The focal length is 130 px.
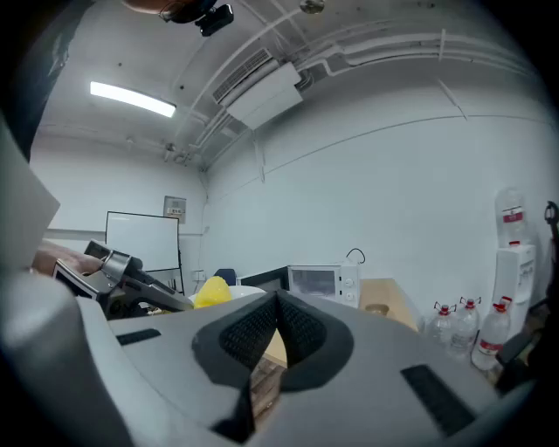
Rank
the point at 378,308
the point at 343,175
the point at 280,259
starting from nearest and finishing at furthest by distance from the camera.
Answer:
the point at 378,308 → the point at 343,175 → the point at 280,259

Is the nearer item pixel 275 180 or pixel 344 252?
pixel 344 252

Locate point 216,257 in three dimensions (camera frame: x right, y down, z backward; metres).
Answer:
(-1.139, 0.612, -2.195)

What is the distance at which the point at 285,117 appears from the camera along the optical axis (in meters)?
1.55

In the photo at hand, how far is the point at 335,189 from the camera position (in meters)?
1.15

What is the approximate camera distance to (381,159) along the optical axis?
3.004ft

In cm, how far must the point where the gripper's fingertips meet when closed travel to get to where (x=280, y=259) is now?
137.3

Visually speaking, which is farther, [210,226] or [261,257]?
[210,226]

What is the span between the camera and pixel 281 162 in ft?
5.00

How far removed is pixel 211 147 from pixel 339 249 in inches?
105.55

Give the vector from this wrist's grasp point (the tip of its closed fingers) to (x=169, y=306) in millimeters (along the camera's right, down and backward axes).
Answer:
(-126, 46, -9)

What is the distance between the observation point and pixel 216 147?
7.047ft

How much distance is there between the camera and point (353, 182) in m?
1.06

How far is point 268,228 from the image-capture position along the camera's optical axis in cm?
155.9

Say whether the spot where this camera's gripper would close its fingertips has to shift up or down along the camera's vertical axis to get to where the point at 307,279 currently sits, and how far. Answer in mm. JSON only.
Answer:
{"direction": "down", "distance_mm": 278}

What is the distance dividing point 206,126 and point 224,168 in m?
0.82

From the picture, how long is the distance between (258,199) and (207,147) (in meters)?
1.61

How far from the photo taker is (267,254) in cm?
154.1

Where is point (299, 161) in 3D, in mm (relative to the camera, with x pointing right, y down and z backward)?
(218, -695, -1388)

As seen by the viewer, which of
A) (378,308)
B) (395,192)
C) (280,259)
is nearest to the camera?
(378,308)

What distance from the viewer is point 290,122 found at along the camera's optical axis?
149.5 centimetres

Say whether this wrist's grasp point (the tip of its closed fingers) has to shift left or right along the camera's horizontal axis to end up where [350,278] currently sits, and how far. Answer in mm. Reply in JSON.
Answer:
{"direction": "right", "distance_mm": 337}

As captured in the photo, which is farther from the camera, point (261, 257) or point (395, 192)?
point (261, 257)

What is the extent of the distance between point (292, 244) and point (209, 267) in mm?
1905

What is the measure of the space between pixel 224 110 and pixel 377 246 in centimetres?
241.9

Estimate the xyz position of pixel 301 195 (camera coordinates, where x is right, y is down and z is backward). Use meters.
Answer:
(0.229, -0.291, -1.342)

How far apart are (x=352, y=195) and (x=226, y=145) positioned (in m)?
2.31
